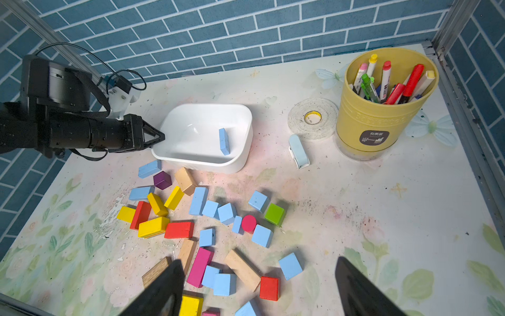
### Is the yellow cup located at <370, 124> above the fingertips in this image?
Yes

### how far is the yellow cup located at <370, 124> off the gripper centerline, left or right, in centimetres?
17.9 cm right

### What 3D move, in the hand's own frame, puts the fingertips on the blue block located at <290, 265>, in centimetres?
5.7 cm right; 18.4 cm down; 13.2 cm forward

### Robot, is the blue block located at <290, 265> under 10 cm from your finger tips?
No

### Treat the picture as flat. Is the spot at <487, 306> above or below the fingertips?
Below

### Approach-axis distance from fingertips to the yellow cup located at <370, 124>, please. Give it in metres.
Approximately 0.213 m

